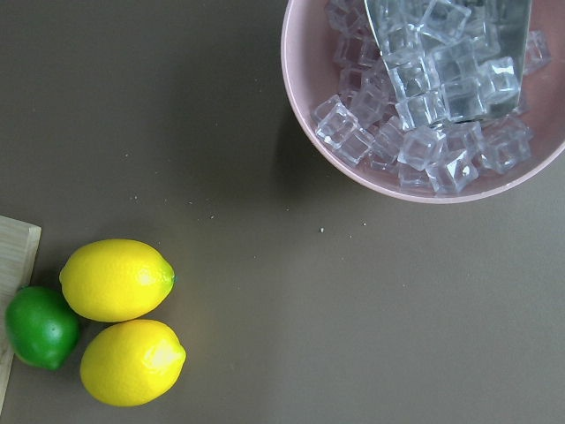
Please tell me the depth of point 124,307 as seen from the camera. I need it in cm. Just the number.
31.8
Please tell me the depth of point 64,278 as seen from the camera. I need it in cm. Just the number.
32.2
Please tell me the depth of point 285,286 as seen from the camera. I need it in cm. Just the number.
35.9
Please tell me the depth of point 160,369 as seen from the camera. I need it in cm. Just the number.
31.7
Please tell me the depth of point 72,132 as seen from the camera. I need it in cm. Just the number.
37.8
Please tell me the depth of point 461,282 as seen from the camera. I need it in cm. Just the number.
34.6
